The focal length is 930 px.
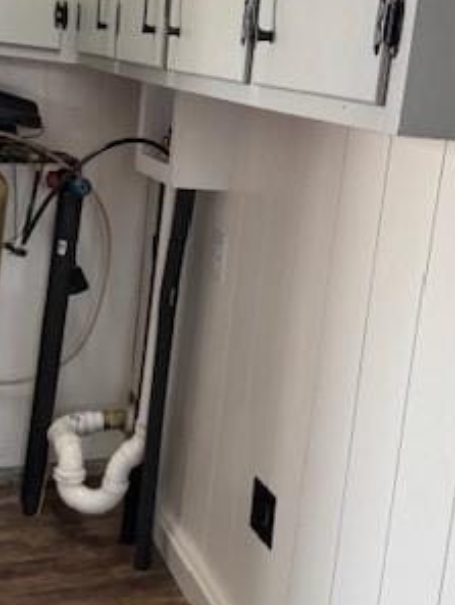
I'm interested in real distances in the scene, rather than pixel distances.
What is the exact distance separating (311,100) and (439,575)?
0.78m

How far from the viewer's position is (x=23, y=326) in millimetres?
2886

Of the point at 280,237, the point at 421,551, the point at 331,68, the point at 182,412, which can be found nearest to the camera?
the point at 331,68

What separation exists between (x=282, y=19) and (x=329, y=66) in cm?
17

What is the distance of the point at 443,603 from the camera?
1.48 m

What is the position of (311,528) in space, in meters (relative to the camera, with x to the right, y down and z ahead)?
(0.17, 0.45, 1.90)

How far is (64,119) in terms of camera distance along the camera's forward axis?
2.74m

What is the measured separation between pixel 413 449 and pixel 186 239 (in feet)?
3.47

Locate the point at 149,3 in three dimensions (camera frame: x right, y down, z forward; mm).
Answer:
(-159, -616, 1879)

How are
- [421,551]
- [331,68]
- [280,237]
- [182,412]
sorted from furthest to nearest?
[182,412]
[280,237]
[421,551]
[331,68]

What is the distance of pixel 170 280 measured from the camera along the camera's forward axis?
7.95ft

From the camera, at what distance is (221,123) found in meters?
2.23

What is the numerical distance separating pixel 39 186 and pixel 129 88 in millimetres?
397

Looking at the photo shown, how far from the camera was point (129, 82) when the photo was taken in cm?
277

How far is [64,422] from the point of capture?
2779 millimetres

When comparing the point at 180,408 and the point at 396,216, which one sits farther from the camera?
the point at 180,408

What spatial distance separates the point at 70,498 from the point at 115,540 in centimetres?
18

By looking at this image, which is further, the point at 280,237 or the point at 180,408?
the point at 180,408

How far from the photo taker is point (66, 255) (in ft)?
8.62

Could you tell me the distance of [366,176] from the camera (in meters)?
1.69

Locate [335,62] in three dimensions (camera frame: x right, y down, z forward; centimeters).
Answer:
(14, -31, 115)

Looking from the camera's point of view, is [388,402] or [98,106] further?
[98,106]

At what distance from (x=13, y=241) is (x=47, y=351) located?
35 cm
